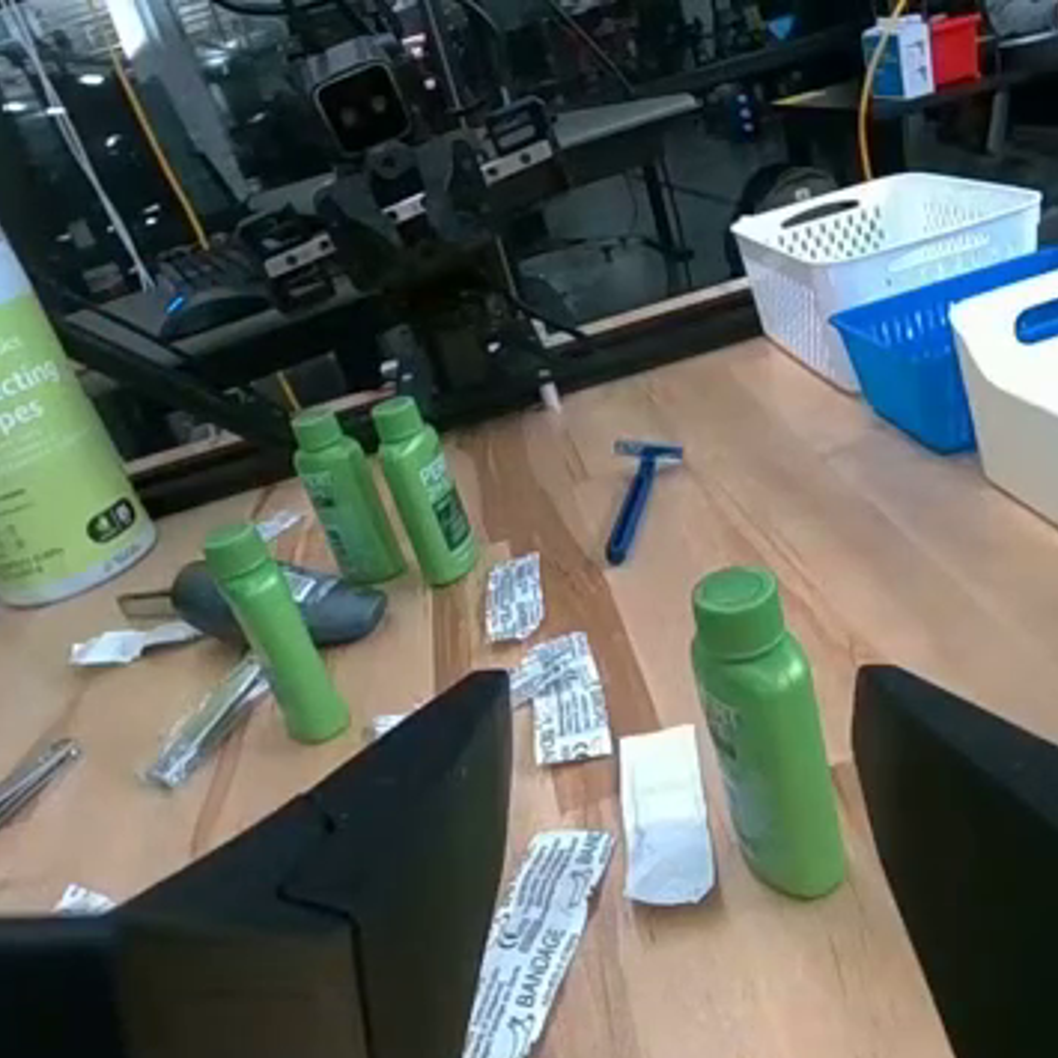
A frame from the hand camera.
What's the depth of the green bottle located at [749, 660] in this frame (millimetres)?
251 mm
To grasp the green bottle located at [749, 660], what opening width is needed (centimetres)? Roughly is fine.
3 cm
